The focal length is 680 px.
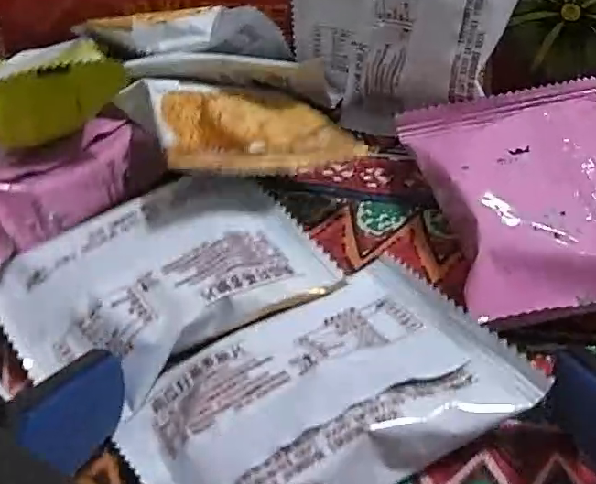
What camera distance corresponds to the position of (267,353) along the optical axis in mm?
152

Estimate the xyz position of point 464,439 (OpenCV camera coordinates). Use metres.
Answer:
(0.034, 0.041, 0.134)

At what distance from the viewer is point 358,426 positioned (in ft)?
0.432

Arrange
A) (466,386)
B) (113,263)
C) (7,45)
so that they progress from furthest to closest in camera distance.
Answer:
1. (7,45)
2. (113,263)
3. (466,386)

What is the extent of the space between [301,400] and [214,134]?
9.0 cm

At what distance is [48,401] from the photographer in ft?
0.353

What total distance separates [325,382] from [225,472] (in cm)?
2.8

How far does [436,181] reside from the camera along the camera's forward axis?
0.649 feet

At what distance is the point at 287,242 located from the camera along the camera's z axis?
0.622ft

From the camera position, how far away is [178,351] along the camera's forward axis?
0.160 m

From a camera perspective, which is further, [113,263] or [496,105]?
[496,105]

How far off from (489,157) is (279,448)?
11.0cm

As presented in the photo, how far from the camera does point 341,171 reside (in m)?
0.230

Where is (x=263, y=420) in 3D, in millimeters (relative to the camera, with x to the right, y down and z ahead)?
(-7, 36, 136)

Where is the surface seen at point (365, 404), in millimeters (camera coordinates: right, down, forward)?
(13, 33, 136)

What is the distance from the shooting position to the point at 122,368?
0.460 ft

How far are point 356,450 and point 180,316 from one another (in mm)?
55

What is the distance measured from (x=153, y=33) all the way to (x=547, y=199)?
0.521 feet

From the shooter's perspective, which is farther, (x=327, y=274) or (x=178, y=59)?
(x=178, y=59)

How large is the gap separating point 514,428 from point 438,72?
12.3 centimetres

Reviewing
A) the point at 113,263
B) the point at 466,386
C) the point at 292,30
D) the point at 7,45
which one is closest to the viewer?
the point at 466,386

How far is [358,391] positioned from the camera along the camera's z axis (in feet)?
0.456

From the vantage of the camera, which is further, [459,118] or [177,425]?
[459,118]
